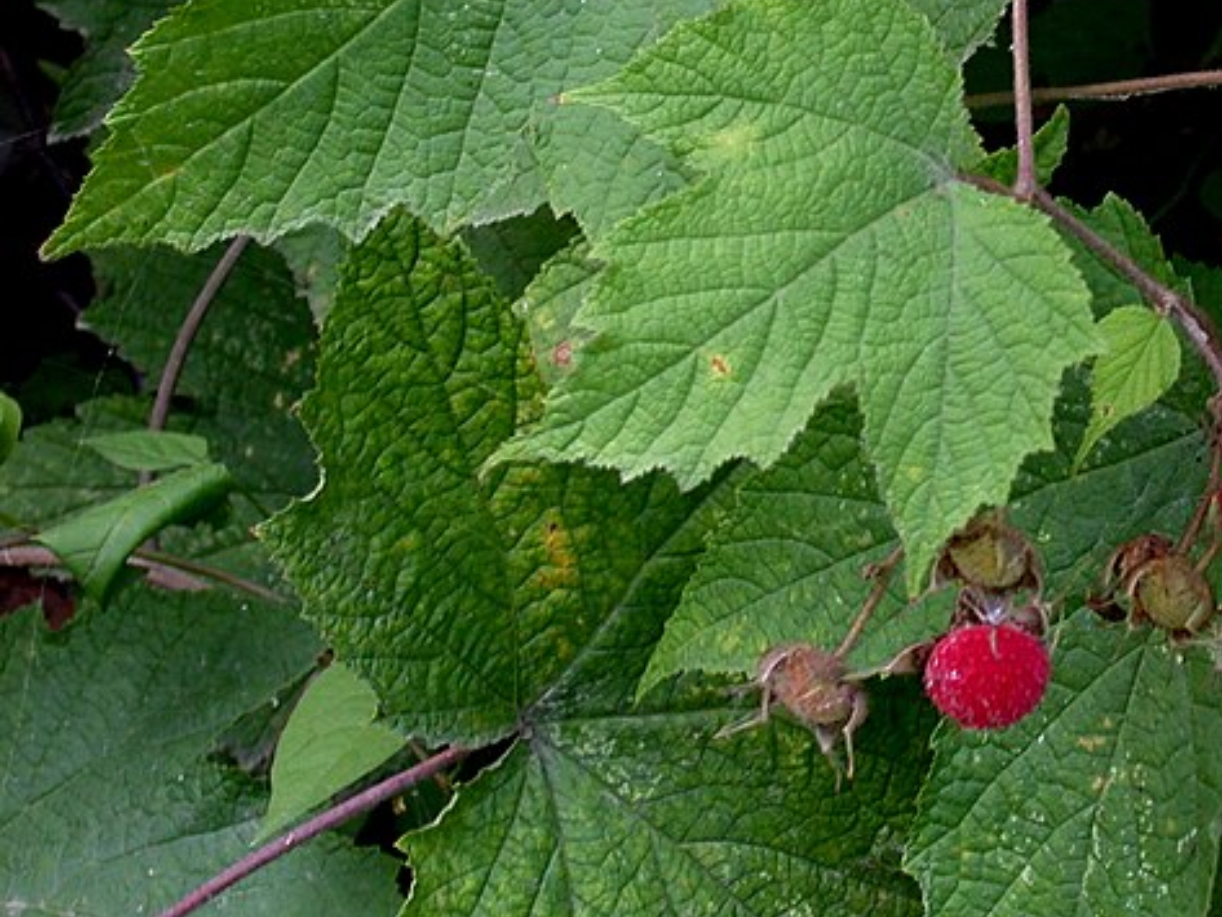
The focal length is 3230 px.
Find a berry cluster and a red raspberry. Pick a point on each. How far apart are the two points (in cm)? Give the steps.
Berry cluster: pixel (1135, 590), depth: about 42.4 cm
Red raspberry: pixel (988, 675), depth: about 41.1 cm
Gap across the image: about 2.2 cm
Depth gap = 42.4 - 41.1 = 1.3 cm
Distance = sqrt(gap across the image^2 + depth gap^2) = sqrt(2.2^2 + 1.3^2) = 2.6 cm
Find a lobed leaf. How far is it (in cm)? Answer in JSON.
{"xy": [822, 267], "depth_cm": 39.8}
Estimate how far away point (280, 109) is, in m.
0.44
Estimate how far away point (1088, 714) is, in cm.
44.6
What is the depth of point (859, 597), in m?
0.44
